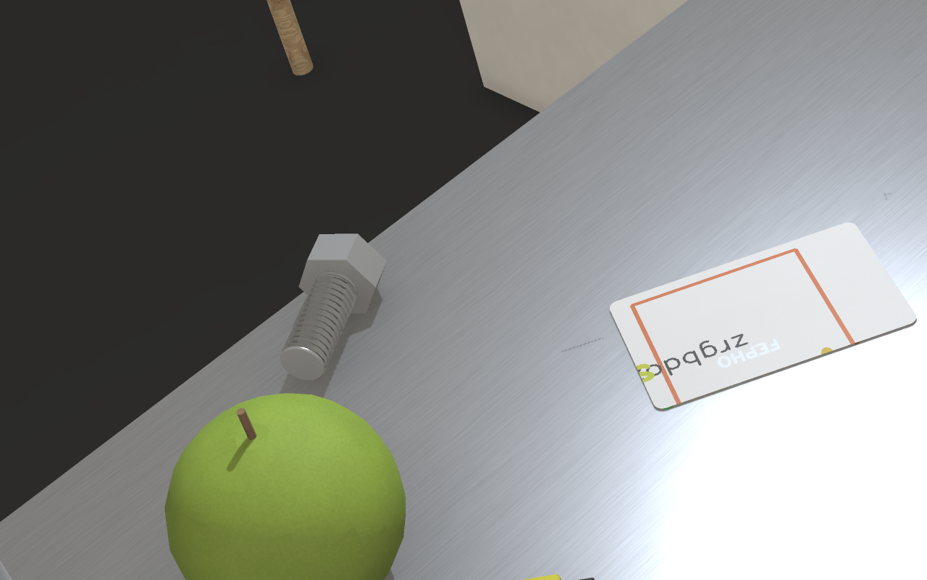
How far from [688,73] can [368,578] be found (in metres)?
0.267

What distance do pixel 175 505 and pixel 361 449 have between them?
5.4cm

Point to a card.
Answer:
(760, 315)

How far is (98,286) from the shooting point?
7.187 feet

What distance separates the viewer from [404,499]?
1.744 ft

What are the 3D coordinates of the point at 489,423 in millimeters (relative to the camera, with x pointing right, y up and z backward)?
(8, -42, -586)

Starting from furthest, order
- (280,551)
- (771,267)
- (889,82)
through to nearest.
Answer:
(889,82) > (771,267) > (280,551)

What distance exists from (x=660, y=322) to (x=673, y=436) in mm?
50

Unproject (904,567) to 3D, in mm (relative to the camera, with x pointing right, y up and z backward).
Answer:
(120, -76, -507)

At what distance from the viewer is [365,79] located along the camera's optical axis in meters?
2.381

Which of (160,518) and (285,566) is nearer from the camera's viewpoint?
(285,566)

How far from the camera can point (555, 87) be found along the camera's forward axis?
216.8cm

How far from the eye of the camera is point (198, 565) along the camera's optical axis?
510mm

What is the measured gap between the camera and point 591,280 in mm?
625

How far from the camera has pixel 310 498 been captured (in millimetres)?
502

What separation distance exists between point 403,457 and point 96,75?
205.0cm

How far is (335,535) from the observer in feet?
1.653

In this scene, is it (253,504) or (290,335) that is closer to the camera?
(253,504)
